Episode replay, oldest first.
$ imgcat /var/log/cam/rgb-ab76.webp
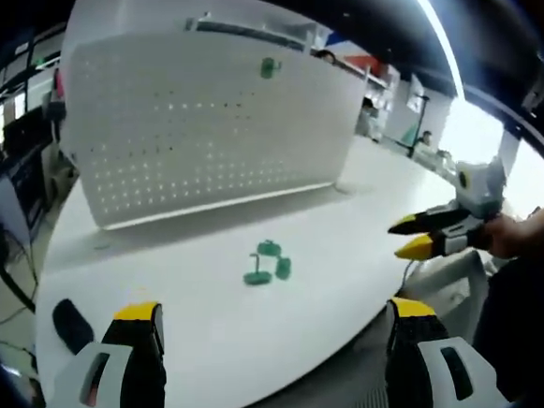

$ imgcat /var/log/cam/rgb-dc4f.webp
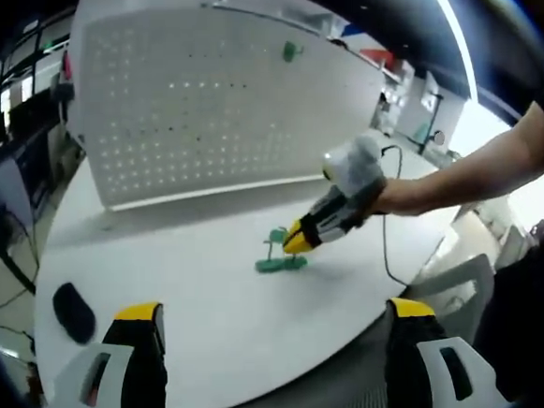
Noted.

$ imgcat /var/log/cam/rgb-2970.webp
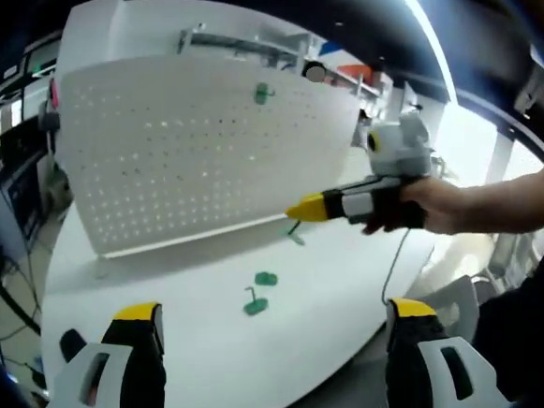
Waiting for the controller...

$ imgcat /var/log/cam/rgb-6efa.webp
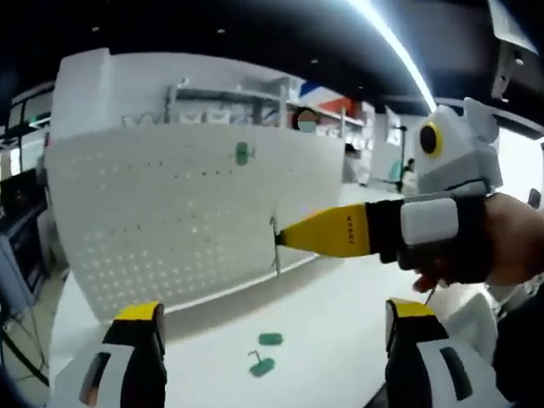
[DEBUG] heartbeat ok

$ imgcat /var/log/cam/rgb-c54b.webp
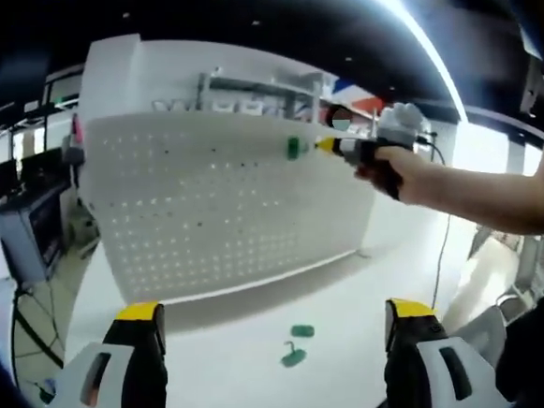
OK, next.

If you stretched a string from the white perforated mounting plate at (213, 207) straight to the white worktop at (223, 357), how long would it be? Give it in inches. Approx. 10.5 inches
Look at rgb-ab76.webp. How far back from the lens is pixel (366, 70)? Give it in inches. Approx. 105.2 inches
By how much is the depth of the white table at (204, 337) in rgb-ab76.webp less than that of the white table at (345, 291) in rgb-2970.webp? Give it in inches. 6.0 inches
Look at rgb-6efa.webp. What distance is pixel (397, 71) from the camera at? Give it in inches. Approx. 101.4 inches
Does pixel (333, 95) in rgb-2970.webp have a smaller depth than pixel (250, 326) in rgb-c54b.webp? No
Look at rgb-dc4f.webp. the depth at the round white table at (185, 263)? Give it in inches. Approx. 11.0 inches
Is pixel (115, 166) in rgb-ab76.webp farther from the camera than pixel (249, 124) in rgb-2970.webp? No
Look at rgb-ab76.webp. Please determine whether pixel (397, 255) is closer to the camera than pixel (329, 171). Yes
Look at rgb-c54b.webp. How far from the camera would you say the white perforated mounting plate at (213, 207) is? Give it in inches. Approx. 13.4 inches
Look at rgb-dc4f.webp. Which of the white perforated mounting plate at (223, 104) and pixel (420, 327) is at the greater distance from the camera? The white perforated mounting plate at (223, 104)
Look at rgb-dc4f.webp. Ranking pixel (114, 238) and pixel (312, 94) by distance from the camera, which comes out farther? Pixel (312, 94)
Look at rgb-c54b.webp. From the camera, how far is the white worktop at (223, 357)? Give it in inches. Approx. 10.0 inches
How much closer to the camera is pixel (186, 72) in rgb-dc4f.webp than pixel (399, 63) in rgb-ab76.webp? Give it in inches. 109.8 inches
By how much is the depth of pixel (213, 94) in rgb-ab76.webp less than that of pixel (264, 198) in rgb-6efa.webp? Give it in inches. 4.9 inches
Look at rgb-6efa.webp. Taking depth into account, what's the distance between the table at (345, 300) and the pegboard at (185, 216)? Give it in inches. Approx. 15.6 inches
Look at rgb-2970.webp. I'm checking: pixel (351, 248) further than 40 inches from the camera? No
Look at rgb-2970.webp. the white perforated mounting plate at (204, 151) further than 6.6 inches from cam Yes
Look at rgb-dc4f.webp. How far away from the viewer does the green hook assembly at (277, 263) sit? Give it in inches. Approx. 12.2 inches
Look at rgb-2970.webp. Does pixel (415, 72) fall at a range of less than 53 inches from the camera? No
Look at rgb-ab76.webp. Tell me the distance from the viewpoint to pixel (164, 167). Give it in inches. Approx. 13.2 inches
